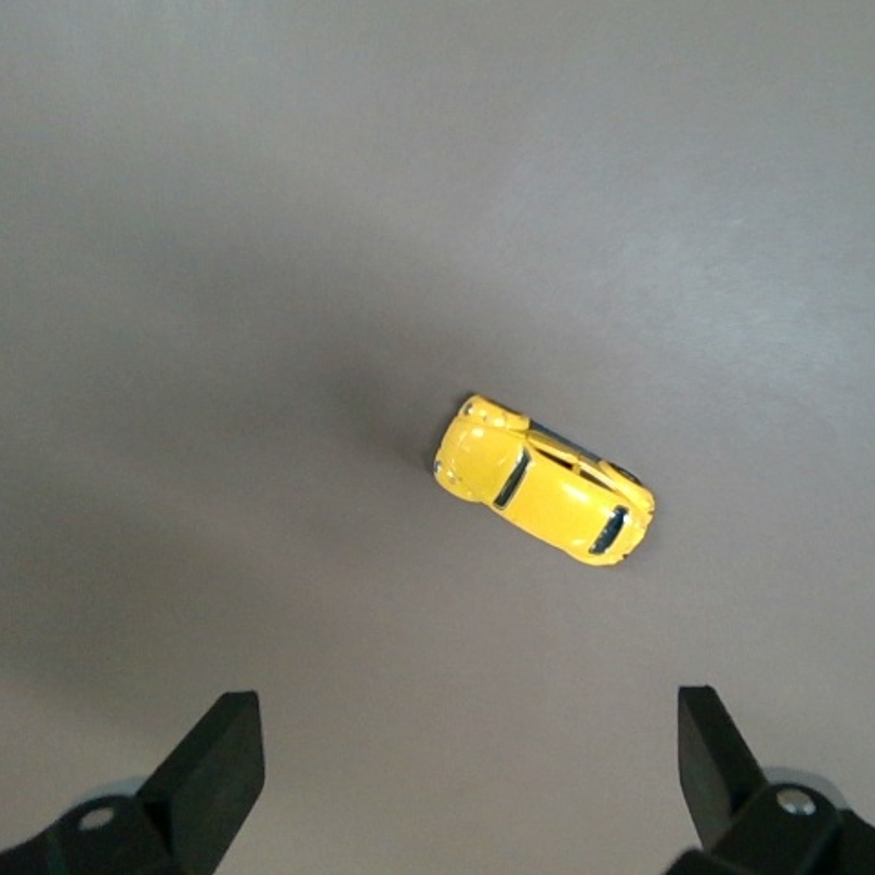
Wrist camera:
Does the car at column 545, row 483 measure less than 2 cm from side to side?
no
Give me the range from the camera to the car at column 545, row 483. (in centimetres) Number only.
29.5
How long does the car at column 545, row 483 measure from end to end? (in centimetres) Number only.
9.8
